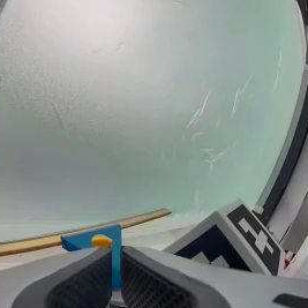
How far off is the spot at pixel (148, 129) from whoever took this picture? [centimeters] 27.2 centimeters.
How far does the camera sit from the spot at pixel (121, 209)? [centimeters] I'd say 29.6 centimeters.
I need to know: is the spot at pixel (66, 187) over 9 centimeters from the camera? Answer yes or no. Yes.
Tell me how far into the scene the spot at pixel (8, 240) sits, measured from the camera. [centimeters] Somewhere near 16.8 centimeters.
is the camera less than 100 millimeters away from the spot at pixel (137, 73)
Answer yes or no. No.
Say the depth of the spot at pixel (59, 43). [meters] I'd estimate 0.147 meters.
